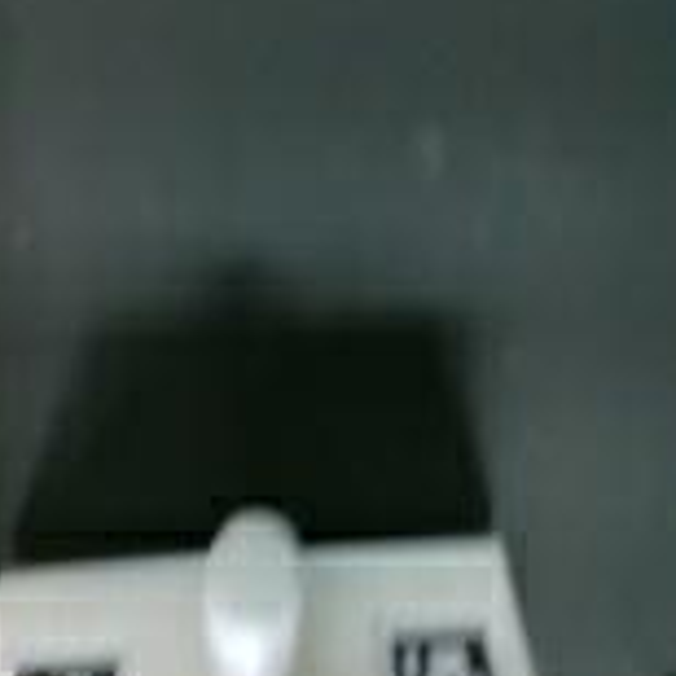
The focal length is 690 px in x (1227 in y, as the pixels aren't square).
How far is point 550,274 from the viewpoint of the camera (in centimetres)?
13.8

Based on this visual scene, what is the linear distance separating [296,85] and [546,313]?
0.057m

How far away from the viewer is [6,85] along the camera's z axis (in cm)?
11.6

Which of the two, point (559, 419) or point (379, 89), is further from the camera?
point (559, 419)

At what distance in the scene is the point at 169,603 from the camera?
137 millimetres

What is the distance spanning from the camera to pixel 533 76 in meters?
0.124

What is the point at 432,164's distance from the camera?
0.128m

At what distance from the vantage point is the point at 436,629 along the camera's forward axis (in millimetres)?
137

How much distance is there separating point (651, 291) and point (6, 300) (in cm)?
12.6

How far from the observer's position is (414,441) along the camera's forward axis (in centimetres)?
14.7

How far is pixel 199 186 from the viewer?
0.410 feet

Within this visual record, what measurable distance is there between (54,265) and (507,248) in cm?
8.5

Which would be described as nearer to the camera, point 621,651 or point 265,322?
point 265,322

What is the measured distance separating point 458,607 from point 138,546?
6.8cm

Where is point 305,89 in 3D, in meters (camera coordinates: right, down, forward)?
(-0.006, -0.024, 0.121)

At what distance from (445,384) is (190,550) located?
5.8 centimetres

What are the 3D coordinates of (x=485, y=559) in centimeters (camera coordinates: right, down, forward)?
(3.1, 2.7, 14.8)

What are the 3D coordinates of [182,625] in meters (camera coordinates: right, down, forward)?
(-0.031, 0.032, 0.134)

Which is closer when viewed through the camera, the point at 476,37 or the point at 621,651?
the point at 476,37

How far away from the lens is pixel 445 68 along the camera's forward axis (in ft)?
0.401

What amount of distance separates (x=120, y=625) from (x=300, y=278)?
0.052m
